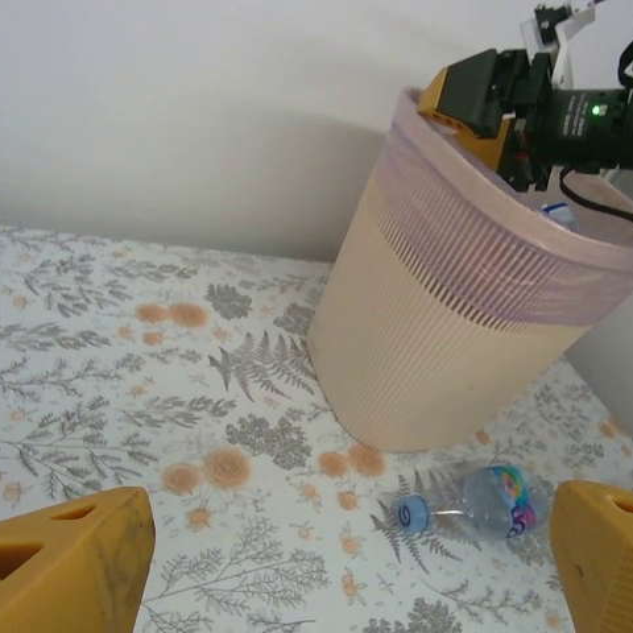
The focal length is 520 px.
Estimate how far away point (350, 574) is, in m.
0.43
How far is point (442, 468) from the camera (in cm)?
56.7
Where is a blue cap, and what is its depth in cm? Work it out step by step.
Pixel: (413, 511)
Opposite edges: (408, 496), (417, 531)
Apparent size = sqrt((417 - 408)^2 + (531 - 496)^2) = 36 px
True size ≈ 3.1 cm
Distance from the camera = focal length * true size / apparent size = 520 * 3.1 / 36 = 44.8 cm
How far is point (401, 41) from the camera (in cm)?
63.5
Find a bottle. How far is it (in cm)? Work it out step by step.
Pixel: (497, 501)
Opposite edges: (472, 471), (478, 540)
Apparent size = sqrt((478 - 472)^2 + (540 - 471)^2) = 69 px
True size ≈ 6.7 cm
Distance from the camera = focal length * true size / apparent size = 520 * 6.7 / 69 = 50.5 cm
